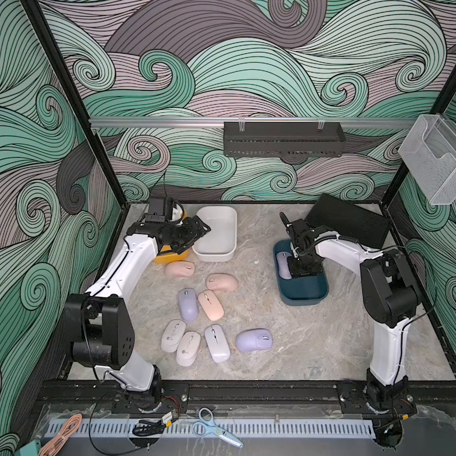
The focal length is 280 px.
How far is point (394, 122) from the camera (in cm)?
97.0
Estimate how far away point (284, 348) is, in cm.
83.9
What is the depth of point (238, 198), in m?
1.259
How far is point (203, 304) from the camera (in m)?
0.911
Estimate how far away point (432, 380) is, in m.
0.784
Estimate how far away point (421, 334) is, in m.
0.862
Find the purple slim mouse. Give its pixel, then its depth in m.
(189, 304), 0.909 m
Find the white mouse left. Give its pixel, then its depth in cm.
(175, 330), 85.2 cm
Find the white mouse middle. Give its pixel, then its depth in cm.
(187, 351), 80.8 cm
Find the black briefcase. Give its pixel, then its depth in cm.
(350, 217), 112.6 cm
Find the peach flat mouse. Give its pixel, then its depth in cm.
(207, 300), 91.5 cm
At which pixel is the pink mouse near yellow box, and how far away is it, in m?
(173, 268), 1.001 m
